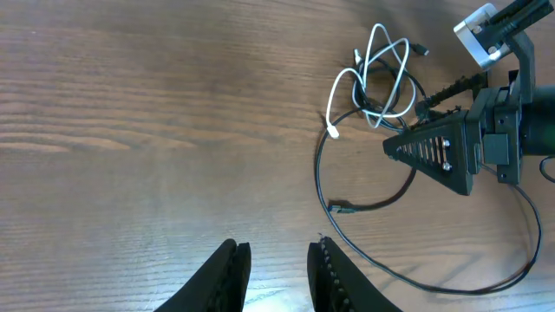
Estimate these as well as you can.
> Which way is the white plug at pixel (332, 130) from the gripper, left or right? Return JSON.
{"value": "right"}
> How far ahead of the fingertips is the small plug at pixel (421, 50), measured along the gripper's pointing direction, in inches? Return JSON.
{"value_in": 15.4}
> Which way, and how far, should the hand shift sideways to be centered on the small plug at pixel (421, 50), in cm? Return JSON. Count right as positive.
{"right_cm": 21.8}
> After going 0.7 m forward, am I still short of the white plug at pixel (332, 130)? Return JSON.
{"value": false}
